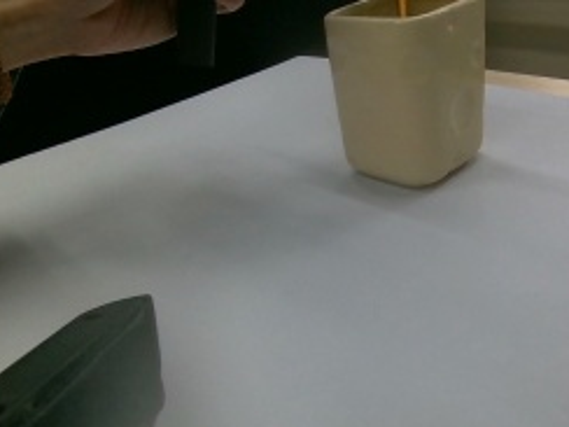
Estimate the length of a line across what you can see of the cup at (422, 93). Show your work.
Real size ≈ 9.8 cm
Endpoints: (336, 93), (483, 93)
Size in pixels = 483 − 336 = 147 px
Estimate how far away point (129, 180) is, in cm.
43.5
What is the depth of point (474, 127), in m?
0.350
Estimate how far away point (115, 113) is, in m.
0.658
